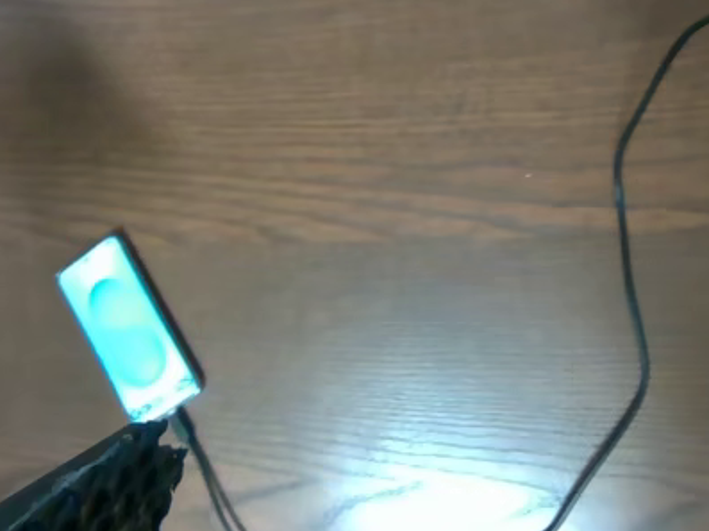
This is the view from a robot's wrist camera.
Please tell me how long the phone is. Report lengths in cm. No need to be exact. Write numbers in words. Fifteen centimetres
